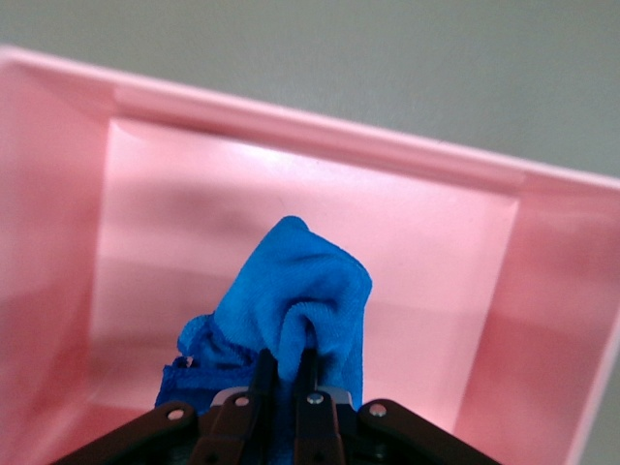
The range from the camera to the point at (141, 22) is 23 cm.
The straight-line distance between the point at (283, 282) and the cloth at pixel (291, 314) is 2 cm.
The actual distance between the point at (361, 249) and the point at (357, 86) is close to 11 cm.
